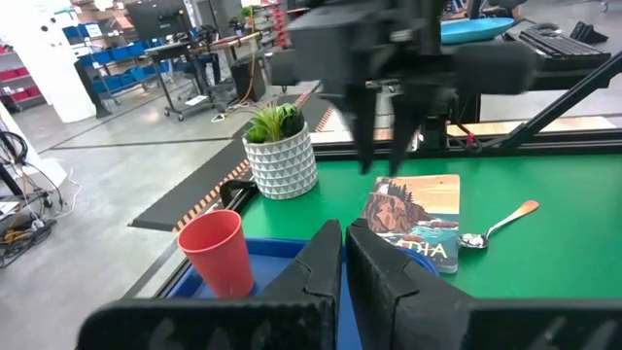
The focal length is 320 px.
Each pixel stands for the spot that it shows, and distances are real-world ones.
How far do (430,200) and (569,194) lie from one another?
23.8 cm

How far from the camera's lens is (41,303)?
78.53 inches

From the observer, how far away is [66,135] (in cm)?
519.0

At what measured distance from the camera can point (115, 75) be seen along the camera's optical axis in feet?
18.588

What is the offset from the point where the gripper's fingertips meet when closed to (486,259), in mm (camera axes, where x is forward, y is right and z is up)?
(356, 247, -102)

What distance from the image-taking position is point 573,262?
1.423 ft

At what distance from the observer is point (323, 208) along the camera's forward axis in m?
0.659

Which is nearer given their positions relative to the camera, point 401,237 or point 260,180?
point 401,237

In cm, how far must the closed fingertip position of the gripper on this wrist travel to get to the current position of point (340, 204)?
55.6

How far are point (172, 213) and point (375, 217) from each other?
2401mm

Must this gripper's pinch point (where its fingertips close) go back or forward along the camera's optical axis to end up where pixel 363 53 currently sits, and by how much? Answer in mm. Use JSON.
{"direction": "forward", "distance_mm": 74}

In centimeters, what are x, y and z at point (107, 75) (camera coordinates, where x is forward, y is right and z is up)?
(565.3, -374.5, 186.1)

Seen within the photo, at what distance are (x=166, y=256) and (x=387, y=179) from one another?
1.963 m

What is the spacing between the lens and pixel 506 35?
1.195 metres

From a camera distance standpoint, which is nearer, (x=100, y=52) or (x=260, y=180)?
(x=260, y=180)

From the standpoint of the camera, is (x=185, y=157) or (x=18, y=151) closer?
(x=18, y=151)

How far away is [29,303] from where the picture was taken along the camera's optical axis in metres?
2.016

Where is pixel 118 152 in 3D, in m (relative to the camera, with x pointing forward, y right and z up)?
(4.236, -2.655, 0.350)

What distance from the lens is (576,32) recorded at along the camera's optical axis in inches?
41.28

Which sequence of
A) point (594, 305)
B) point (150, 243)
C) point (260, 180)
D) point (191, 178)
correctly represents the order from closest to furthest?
point (594, 305) < point (260, 180) < point (150, 243) < point (191, 178)

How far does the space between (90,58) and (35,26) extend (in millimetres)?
776

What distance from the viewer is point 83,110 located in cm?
560.8

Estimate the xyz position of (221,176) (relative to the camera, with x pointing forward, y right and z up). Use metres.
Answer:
(3.043, -0.896, 0.014)

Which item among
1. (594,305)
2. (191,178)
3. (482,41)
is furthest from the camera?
(191,178)

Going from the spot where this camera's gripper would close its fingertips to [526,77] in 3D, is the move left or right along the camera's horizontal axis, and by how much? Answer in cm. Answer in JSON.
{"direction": "right", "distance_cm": 13.3}

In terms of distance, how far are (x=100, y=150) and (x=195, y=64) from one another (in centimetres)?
184.1

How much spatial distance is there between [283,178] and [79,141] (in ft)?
18.620
